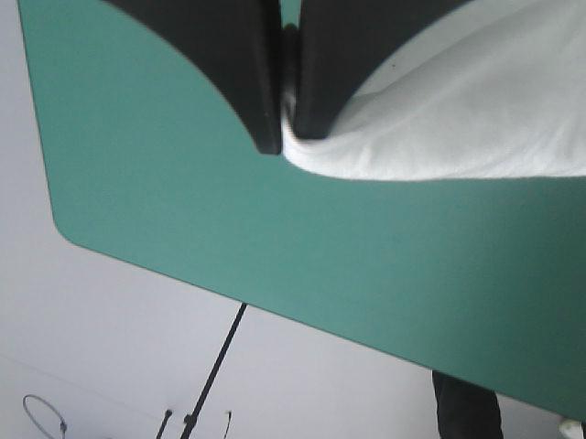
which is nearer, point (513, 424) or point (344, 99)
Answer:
point (344, 99)
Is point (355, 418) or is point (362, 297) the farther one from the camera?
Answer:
point (355, 418)
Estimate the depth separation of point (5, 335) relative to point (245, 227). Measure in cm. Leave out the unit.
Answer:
166.8
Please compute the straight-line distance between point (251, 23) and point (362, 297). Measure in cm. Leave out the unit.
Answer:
43.8
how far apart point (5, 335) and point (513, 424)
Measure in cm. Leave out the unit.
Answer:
218.5
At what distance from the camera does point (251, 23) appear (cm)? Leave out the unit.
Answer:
6.5
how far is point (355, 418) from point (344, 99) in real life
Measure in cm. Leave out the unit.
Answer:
173.1
